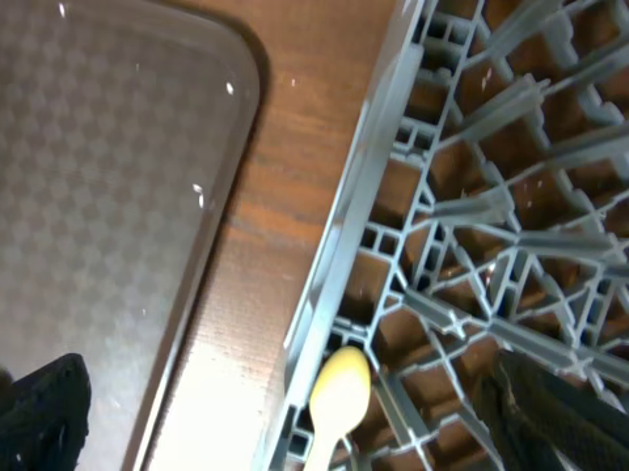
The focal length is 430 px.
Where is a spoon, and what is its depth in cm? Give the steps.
Pixel: (340, 398)
Edges: (309, 407), (366, 411)
Span in the image = sqrt((366 - 309)^2 + (411 - 407)^2) = 57 px
Real span: about 3.3 cm
Distance = focal length * real span / span in the image = 430 * 3.3 / 57 = 24.9 cm
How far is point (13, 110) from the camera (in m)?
0.288
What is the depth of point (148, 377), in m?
0.281
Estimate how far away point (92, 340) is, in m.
0.284
